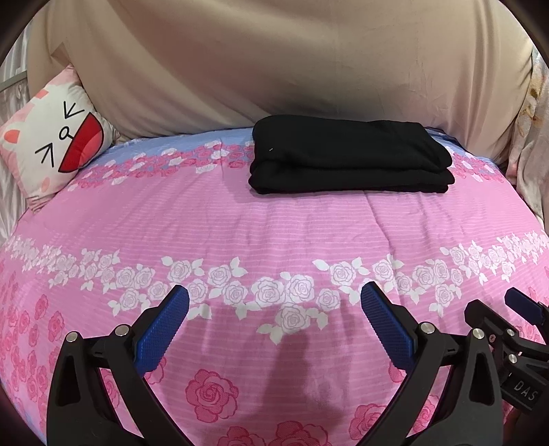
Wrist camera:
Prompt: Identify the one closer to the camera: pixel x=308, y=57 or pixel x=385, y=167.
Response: pixel x=385, y=167

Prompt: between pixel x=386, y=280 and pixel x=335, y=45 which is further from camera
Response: pixel x=335, y=45

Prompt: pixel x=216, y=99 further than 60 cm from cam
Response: No

